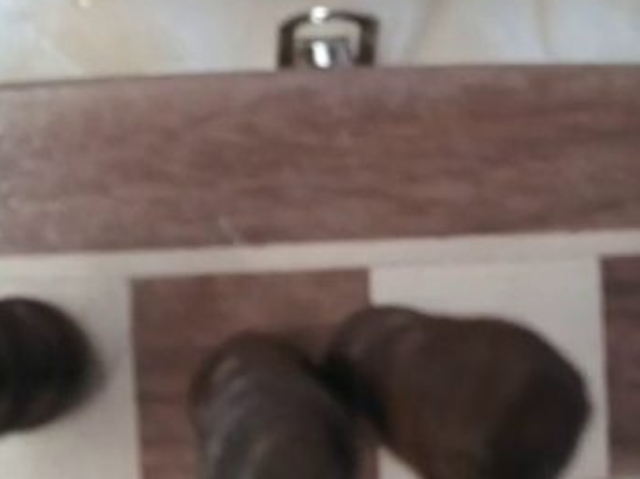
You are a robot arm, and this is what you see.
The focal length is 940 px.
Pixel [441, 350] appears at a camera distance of 7 cm.
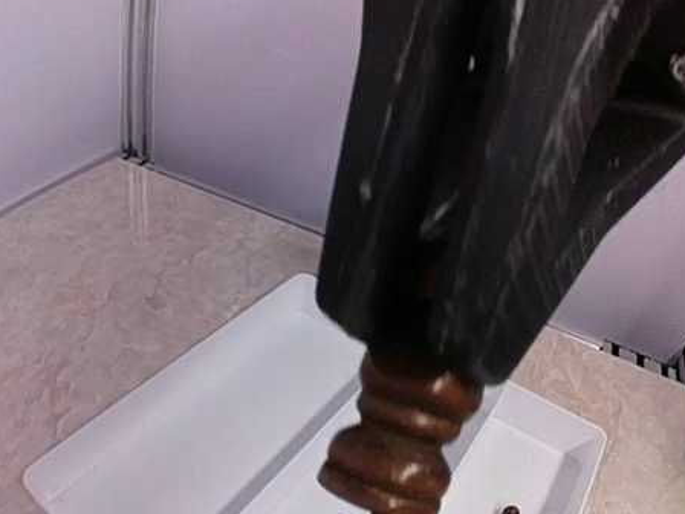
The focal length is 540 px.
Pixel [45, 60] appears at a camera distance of 53 cm.
